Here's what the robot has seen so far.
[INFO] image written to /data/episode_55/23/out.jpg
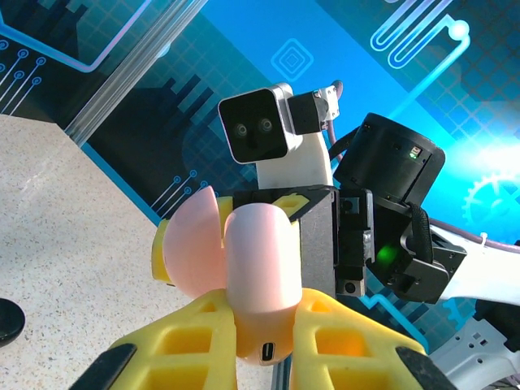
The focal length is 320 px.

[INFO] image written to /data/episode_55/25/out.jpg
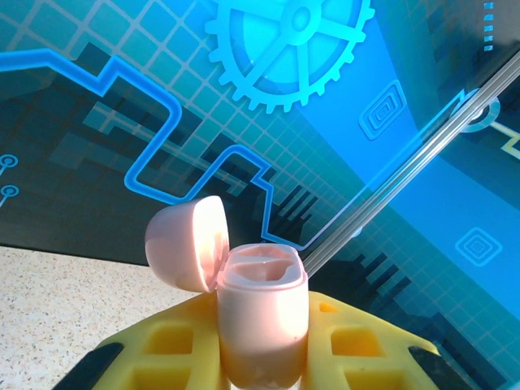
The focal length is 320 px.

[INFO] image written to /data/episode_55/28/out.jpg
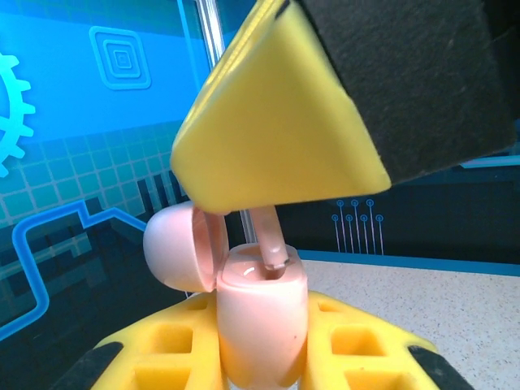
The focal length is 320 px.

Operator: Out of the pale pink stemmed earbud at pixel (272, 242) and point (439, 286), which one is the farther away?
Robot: point (439, 286)
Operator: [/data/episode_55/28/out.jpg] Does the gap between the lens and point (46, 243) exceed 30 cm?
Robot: yes
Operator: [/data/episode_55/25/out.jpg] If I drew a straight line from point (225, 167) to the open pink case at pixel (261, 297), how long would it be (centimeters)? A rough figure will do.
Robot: approx. 50 cm
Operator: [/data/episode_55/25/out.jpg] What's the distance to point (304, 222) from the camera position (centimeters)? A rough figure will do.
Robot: approx. 82 cm
